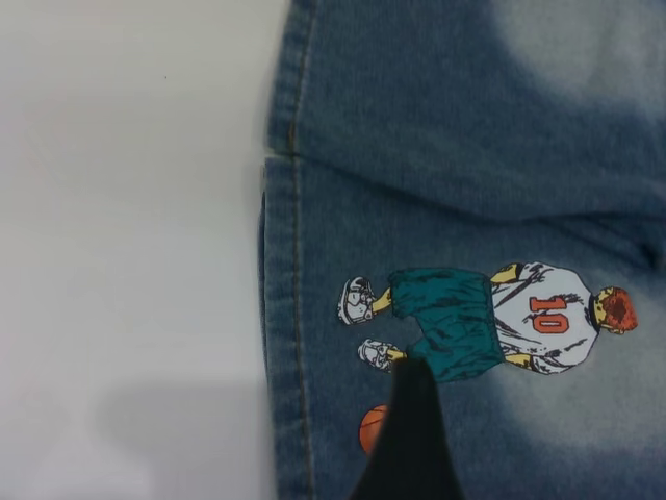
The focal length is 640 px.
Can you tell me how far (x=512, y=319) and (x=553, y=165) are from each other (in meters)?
0.092

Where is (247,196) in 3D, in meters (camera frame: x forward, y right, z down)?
(0.344, -0.050, -0.033)

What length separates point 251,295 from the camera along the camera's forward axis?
32.9 centimetres

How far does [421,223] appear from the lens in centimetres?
34.9

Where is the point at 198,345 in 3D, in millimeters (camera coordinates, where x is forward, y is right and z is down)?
(318, -70, 44)

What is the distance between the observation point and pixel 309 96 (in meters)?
0.359

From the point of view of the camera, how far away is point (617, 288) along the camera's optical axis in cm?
36.0

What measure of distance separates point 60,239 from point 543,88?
0.949 ft

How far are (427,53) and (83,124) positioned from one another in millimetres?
200

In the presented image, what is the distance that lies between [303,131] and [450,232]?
9.8cm

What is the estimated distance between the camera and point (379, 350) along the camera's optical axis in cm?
32.6

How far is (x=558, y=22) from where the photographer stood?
16.26 inches

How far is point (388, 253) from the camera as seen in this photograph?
1.121 feet

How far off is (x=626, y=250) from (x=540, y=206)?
6.0cm

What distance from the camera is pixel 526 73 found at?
39.4cm

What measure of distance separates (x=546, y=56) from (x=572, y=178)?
93mm

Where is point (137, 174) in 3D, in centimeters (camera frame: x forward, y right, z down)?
(33.6, -10.6, -4.3)

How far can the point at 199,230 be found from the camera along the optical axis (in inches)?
13.14
